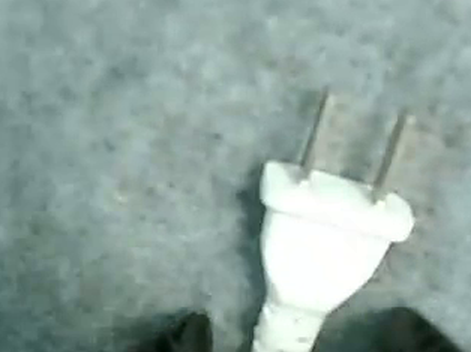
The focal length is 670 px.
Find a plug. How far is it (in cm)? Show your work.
Pixel: (329, 232)
Edges: (262, 239), (389, 247)
Size in the image = sqrt((389 - 262)**2 + (247 - 239)**2) = 127 px
True size ~ 2.2 cm
Distance from the camera = focal length * true size / size in the image = 670 * 2.2 / 127 = 11.6 cm
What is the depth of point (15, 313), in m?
0.14
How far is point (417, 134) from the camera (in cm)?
11.7
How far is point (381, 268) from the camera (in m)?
0.12
